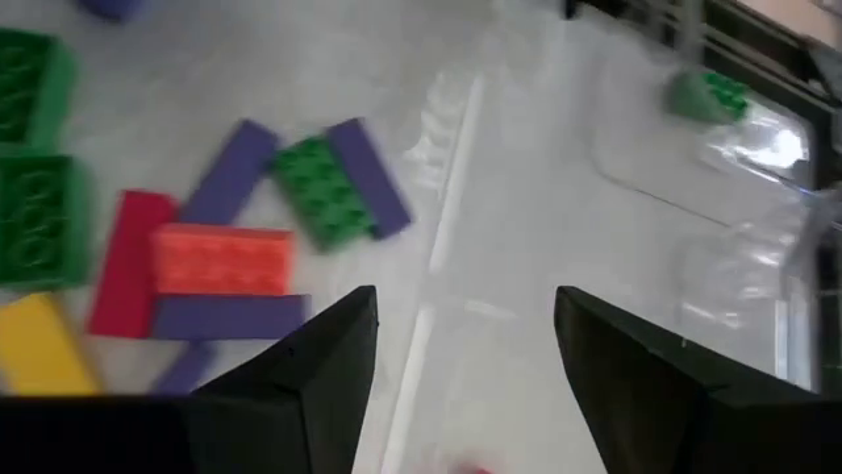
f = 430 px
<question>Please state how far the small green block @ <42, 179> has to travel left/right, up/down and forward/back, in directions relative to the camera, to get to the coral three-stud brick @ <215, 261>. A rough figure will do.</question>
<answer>right: 82 mm, down: 41 mm and forward: 7 mm</answer>
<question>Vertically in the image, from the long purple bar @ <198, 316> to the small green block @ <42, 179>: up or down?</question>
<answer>up</answer>
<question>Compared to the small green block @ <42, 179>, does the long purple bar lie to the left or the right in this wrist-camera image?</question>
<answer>right</answer>
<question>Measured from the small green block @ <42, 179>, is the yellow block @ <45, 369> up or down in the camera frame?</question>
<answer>down</answer>
